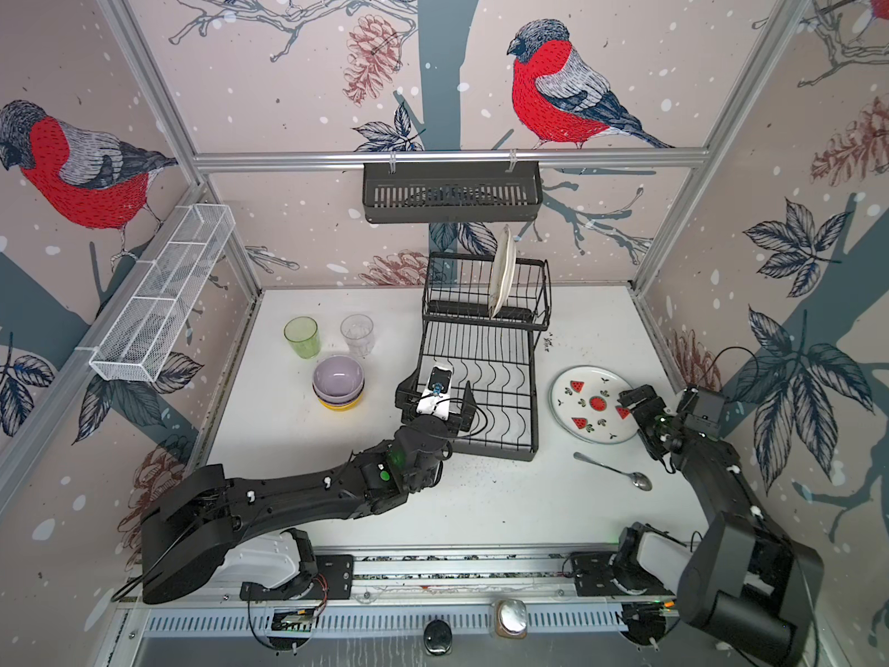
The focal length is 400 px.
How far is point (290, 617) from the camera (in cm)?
71.9
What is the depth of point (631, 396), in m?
0.812
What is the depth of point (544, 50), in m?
0.810
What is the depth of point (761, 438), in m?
0.815
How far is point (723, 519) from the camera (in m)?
0.432
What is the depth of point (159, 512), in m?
0.451
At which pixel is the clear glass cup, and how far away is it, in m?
(357, 329), 1.085 m
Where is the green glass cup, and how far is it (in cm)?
(301, 332), 102.7 cm
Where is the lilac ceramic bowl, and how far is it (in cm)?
(339, 379), 95.2 cm
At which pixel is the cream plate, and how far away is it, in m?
(503, 278), 0.766 m
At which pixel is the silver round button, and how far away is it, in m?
(509, 612), 0.623 m
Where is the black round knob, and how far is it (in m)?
(437, 637), 0.607 m
